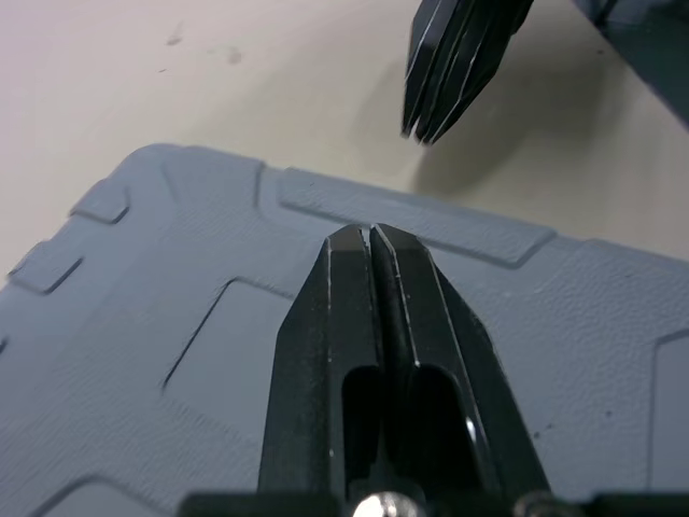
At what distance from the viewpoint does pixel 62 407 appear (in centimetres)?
9.5

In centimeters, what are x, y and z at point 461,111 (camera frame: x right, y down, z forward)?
(3.7, -4.7, 13.4)

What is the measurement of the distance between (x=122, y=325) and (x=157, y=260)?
0.021 metres

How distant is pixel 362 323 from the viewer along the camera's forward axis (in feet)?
0.203

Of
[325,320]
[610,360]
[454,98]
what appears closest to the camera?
[325,320]

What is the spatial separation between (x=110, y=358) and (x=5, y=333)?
0.111 ft

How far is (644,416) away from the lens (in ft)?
0.257

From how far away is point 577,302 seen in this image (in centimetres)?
9.4

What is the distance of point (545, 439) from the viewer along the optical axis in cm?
7.9

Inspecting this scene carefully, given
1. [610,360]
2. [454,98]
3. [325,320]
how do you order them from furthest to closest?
[454,98] > [610,360] > [325,320]

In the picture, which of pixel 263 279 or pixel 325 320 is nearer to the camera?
pixel 325 320

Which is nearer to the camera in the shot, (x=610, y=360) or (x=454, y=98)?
(x=610, y=360)

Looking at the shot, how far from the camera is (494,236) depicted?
111 millimetres

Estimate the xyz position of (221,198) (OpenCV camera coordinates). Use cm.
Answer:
(-3.8, -1.8, 13.0)

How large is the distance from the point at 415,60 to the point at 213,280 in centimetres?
9.0

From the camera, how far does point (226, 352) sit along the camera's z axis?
0.096 metres

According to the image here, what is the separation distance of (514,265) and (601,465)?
0.148ft

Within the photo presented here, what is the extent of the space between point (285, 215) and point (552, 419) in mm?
84

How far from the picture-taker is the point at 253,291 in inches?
4.19

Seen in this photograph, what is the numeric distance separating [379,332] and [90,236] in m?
0.109

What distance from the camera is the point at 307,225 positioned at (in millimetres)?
120

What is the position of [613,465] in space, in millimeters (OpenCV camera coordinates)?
(48, 38, 75)
